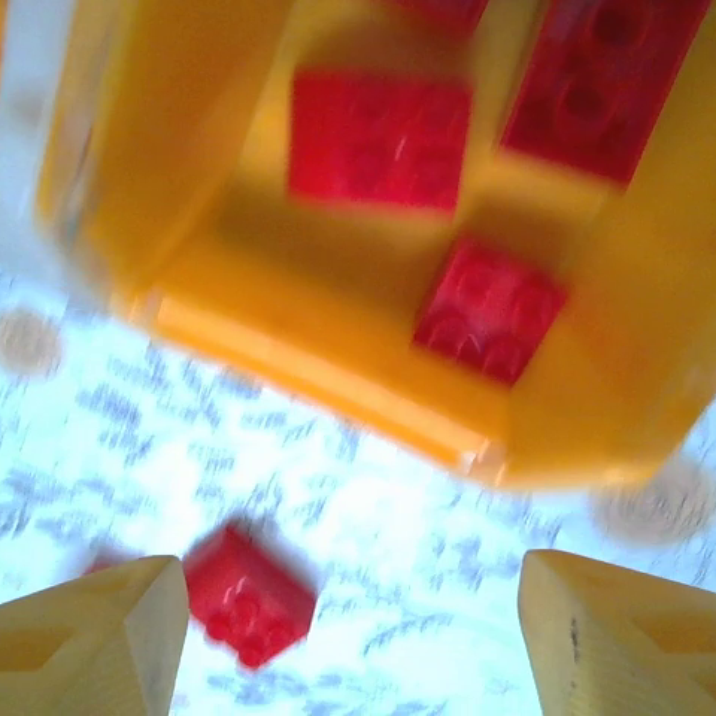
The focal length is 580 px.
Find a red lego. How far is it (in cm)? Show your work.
Pixel: (607, 55)
Edges: (535, 48), (666, 94)
Span in the image = √((666 − 535)² + (94 − 48)²) = 139 px
Actual span ≈ 3.1 cm
Distance = focal length × actual span / span in the image = 580 × 3.1 / 139 = 12.9 cm
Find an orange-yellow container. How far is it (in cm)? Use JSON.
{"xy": [300, 291], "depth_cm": 17.0}
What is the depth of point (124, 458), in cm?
21.6
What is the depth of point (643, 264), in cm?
12.5
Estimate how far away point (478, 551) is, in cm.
20.9
